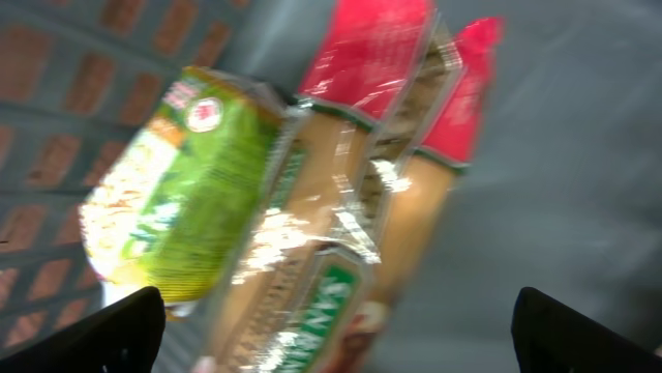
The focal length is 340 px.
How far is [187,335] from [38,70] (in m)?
0.17

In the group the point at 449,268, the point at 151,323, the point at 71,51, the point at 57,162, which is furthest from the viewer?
the point at 449,268

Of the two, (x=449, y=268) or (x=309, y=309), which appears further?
(x=449, y=268)

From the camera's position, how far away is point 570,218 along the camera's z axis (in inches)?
6.03

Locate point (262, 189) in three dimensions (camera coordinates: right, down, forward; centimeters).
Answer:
(-3.2, 0.1, 15.6)

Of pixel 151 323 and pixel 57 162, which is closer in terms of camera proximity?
pixel 151 323

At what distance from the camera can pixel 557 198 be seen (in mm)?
154

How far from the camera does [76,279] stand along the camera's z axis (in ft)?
0.62

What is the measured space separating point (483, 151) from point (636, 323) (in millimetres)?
97

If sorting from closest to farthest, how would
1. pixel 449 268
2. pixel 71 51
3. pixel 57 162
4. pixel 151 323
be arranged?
pixel 151 323, pixel 71 51, pixel 57 162, pixel 449 268

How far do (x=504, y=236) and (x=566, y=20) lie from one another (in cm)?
10.2

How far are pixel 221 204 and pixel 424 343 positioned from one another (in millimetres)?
125

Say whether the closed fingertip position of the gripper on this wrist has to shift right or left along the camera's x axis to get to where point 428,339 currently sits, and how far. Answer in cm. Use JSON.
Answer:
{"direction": "right", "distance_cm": 5.1}

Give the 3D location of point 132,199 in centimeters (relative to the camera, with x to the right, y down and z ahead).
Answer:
(-8.7, 0.5, 14.6)

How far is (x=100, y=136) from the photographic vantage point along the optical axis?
5.89 inches

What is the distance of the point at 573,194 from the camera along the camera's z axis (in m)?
0.15

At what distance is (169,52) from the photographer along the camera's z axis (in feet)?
0.50

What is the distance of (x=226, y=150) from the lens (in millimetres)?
138

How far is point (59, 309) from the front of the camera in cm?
19.2

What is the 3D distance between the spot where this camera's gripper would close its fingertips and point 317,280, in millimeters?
41

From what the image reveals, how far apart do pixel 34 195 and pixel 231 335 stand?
10.3 cm

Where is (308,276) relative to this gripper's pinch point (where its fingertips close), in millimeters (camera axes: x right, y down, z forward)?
(-9, 2, 41)

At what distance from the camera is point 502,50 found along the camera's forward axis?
157mm

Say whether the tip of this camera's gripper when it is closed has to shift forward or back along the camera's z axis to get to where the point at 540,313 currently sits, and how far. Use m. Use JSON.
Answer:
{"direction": "back", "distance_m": 0.020}

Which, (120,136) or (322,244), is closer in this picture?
(322,244)

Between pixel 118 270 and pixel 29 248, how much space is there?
45 millimetres

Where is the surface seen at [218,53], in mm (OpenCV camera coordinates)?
(-59, -70, 175)
